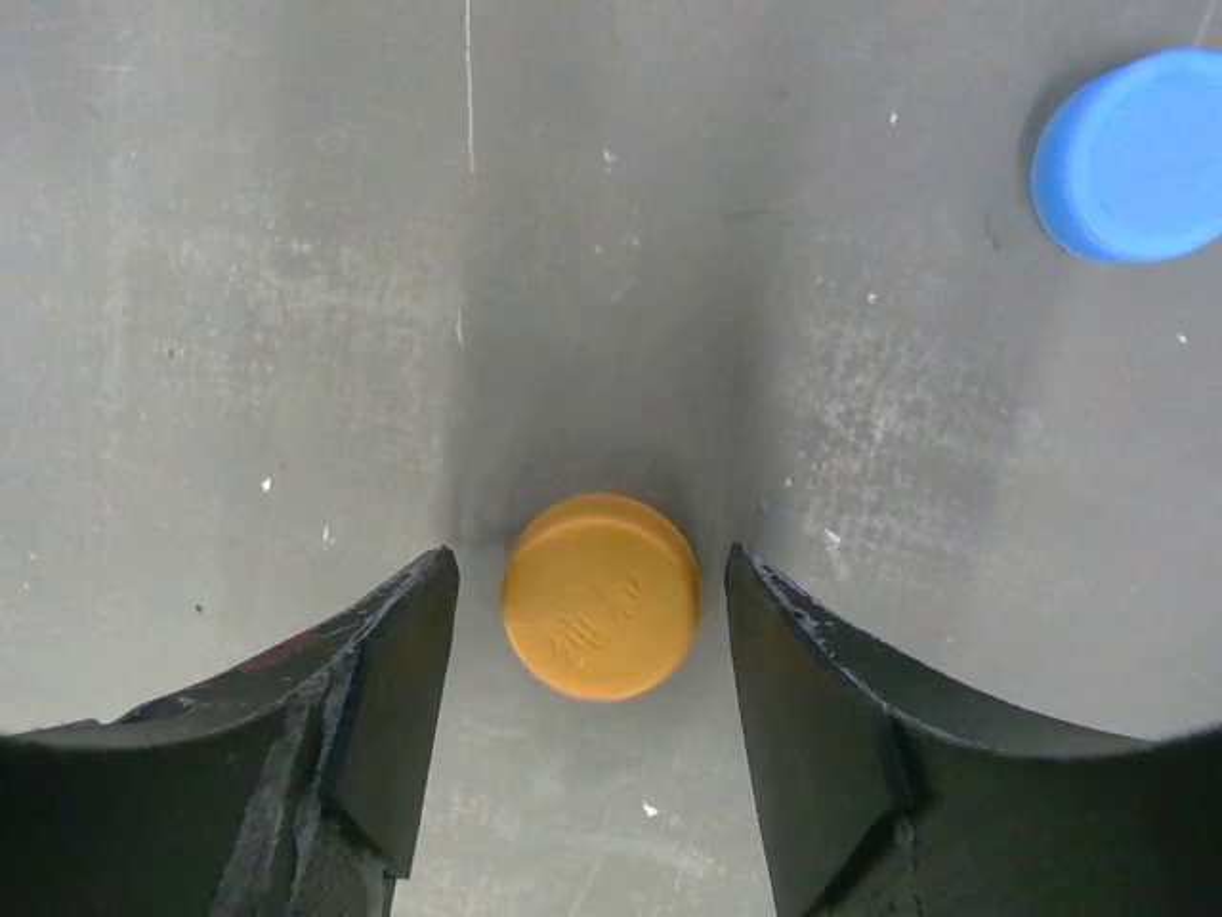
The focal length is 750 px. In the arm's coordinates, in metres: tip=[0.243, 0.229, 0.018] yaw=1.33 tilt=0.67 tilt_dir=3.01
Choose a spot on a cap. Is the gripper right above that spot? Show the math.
Cap: at (600, 593)
Spot straight below the gripper: (592, 566)
Error right in the picture ~ 0.002 m
Error up in the picture ~ -0.003 m
Picture right, in the arm's axes = (cos(yaw), sin(yaw)) = (cos(1.33), sin(1.33)) = (0.238, 0.971)
Picture up, in the arm's axes = (-sin(yaw), cos(yaw)) = (-0.971, 0.238)
Move = error right * picture right + error up * picture up = 0.002 * (0.238, 0.971) + (-0.003) * (-0.971, 0.238) = (0.003, 0.001) m
New position = tip + move = (0.243, 0.229) + (0.003, 0.001) = (0.246, 0.230) m
Length of the move = sqrt(0.003**2 + 0.001**2) = 0.003 m
Lined up (within 0.02 m)? 0.003 < 0.02, so yes
